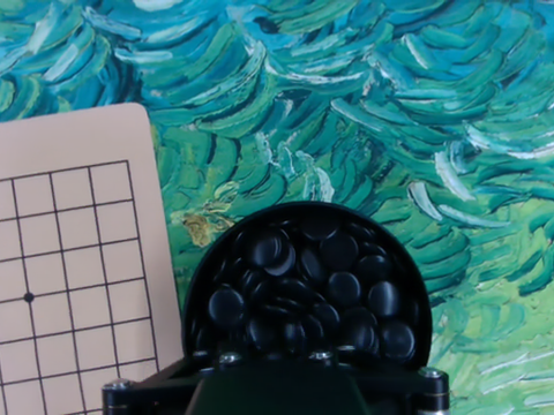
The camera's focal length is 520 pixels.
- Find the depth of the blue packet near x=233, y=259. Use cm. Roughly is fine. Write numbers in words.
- no blue packet in this image
- Where in the image can you see the black bowl?
- x=302, y=287
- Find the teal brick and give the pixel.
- not in this picture
- Where in the image can you see the Go board?
- x=21, y=287
